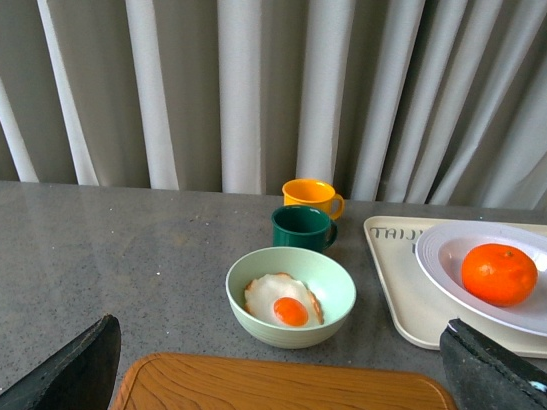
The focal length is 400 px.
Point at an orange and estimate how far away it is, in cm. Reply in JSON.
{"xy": [498, 272], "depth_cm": 42.1}
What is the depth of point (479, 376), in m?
0.08
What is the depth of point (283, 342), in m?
0.36
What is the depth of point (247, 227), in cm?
60.0
